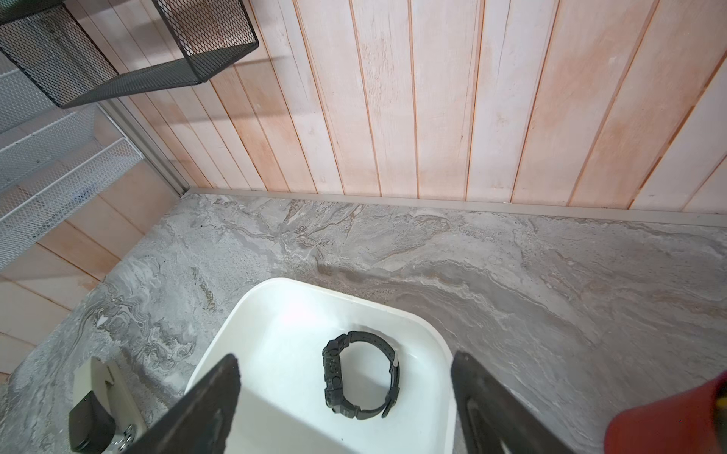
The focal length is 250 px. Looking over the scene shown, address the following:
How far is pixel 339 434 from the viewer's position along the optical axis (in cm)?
25.2

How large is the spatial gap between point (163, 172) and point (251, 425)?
0.590 m

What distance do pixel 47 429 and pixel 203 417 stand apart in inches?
19.82

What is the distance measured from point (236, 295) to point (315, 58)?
0.353 m

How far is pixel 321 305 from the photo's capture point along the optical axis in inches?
12.12

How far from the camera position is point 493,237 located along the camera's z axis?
354 mm

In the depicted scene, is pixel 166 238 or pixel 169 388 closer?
pixel 169 388

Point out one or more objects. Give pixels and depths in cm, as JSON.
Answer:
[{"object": "watch", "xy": [360, 375], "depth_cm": 27.8}, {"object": "storage box", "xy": [275, 315], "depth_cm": 33.4}]

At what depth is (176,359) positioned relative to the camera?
0.364m

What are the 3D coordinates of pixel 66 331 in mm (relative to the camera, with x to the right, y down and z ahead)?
(-513, 184, 461)

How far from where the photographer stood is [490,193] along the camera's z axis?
38.6 centimetres

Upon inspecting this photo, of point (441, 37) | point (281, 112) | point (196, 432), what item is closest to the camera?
point (196, 432)

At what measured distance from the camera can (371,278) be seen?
0.363 meters

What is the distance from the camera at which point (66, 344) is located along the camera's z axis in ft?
1.441

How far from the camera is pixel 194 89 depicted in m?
0.460

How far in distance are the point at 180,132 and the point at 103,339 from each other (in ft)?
1.292

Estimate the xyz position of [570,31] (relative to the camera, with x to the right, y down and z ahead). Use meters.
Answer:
(0.216, -0.174, 0.246)

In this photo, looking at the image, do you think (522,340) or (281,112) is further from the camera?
(281,112)
